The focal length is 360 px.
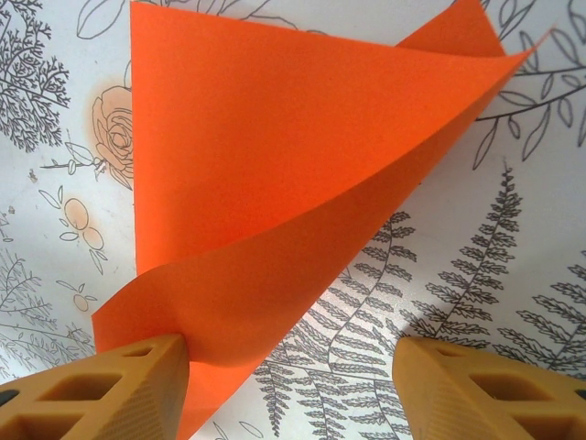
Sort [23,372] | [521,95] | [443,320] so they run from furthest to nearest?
[23,372], [443,320], [521,95]

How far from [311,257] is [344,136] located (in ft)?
0.092

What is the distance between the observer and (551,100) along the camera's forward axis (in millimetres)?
60

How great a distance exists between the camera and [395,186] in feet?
0.243

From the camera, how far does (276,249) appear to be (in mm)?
83

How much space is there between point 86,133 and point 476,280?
114 millimetres

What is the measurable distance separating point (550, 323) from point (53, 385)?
98mm

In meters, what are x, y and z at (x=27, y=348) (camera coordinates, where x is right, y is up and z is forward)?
(-0.137, -0.066, 0.183)

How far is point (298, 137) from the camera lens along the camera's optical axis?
0.253 ft

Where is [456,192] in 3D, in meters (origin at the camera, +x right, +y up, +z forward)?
(0.032, 0.005, 0.072)

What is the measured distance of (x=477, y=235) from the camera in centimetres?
7.3

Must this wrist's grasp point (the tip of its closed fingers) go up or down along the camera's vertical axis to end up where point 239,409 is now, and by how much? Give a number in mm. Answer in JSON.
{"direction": "down", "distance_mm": 33}

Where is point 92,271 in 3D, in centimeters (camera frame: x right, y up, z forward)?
(-7.5, -2.0, 13.4)

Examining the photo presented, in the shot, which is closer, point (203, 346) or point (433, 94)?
point (433, 94)

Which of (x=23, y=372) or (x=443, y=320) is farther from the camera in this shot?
(x=23, y=372)

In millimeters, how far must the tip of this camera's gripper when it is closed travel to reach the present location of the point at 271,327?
9

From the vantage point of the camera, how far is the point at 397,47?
6.5cm

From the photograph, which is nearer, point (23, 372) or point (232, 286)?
point (232, 286)

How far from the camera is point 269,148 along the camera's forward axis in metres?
0.080

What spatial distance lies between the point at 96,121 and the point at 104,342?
0.067 m

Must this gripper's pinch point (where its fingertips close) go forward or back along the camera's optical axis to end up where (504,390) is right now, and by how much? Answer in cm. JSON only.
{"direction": "back", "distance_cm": 2.1}

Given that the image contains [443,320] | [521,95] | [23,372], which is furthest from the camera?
[23,372]

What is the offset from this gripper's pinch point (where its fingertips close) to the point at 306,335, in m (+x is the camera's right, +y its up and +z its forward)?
(0.003, 0.001, 0.008)

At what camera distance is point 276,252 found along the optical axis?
0.083 meters

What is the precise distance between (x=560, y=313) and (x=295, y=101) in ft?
0.226

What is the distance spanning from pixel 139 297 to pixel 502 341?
3.56 inches

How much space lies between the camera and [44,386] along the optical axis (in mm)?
66
